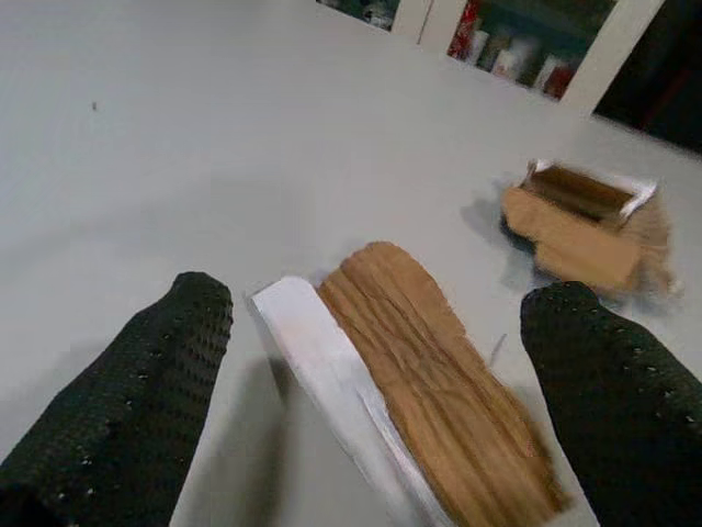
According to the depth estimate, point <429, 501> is 111 mm from the camera.
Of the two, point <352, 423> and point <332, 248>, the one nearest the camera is point <352, 423>.
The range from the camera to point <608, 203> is 238 mm.
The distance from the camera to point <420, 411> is 125 mm.
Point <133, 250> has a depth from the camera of 158 mm.
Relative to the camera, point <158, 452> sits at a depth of 66 mm.
